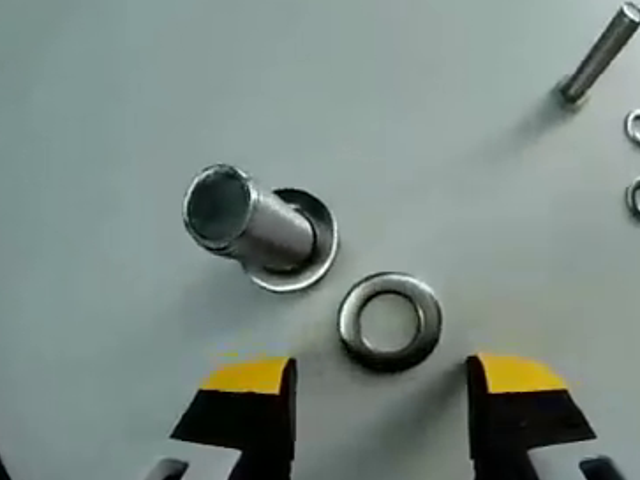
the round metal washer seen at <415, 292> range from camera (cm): 12.8
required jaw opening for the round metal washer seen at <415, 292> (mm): 36
